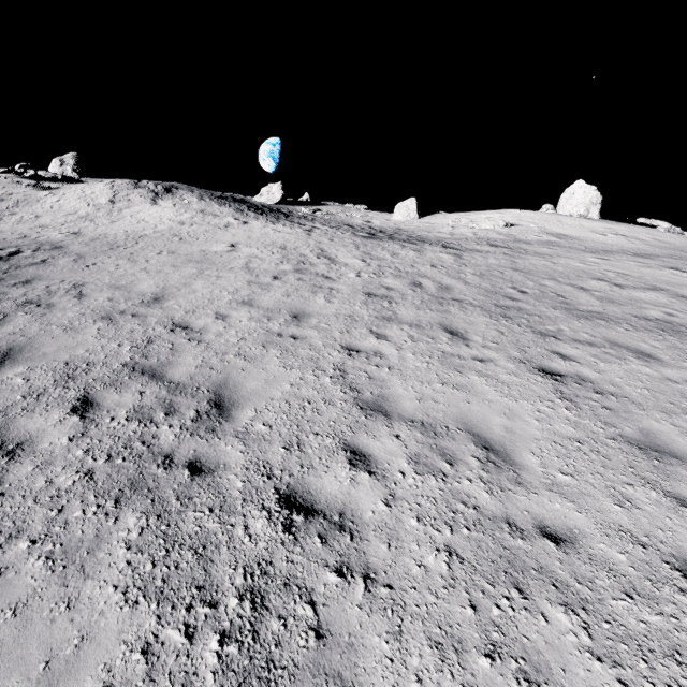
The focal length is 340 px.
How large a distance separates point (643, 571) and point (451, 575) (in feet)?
6.34

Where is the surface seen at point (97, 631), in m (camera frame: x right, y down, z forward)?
(-1.90, 2.23, 2.65)

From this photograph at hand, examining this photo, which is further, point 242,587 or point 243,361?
point 243,361

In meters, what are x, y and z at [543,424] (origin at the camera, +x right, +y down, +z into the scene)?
(3.18, 1.29, 5.45)

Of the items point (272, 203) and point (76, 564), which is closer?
point (76, 564)

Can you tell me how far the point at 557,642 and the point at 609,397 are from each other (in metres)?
4.87

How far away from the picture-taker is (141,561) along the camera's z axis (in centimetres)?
316

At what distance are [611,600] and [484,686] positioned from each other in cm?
152

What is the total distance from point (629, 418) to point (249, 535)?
20.2 ft

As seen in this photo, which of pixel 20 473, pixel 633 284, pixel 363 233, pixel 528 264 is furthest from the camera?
pixel 363 233

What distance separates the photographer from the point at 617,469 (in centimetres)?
462

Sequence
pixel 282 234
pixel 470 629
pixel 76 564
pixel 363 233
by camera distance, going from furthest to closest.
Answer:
pixel 363 233 → pixel 282 234 → pixel 76 564 → pixel 470 629

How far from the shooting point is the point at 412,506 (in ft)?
12.9

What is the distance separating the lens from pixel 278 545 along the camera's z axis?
3406mm

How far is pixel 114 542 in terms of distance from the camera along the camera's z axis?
329 centimetres

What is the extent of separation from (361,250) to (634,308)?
11.7 m

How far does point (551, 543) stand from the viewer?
3.59 meters

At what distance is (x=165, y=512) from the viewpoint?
3.64m

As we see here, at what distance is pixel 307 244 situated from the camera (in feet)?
63.4

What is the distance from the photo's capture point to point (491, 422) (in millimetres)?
5441

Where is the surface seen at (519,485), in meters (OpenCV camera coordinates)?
(2.19, 1.77, 4.29)

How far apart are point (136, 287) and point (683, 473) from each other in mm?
12946
